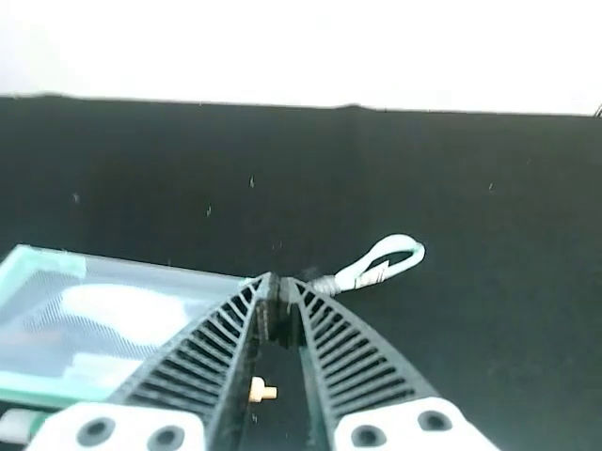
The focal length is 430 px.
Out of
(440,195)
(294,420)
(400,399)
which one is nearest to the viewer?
(400,399)

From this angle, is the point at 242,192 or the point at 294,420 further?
the point at 242,192

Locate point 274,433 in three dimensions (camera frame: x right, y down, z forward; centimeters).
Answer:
(-1.7, 14.9, 29.7)

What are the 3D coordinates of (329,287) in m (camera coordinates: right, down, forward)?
(0.027, 0.061, 0.377)

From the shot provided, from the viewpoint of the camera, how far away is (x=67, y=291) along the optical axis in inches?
14.72

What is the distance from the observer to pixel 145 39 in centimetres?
54.4

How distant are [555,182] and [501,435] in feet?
0.99

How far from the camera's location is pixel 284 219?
0.44 m

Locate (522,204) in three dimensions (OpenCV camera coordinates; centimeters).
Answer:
(23.7, -1.6, 45.4)

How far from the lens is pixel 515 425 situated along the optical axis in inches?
11.86

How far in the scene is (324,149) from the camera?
51.8cm

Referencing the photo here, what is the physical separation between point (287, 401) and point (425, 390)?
250 millimetres

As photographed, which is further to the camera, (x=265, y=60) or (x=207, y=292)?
(x=265, y=60)

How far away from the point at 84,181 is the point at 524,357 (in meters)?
0.47

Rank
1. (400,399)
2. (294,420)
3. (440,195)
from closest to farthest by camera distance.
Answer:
(400,399), (294,420), (440,195)

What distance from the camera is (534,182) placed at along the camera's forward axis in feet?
1.57

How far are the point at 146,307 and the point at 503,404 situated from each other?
29.0cm

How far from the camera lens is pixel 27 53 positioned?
1.810 feet

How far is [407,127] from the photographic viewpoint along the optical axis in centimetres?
54.9

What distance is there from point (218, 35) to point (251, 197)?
0.23 metres

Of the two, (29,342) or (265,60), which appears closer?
(29,342)

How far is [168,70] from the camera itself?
574mm

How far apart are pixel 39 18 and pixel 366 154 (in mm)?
431
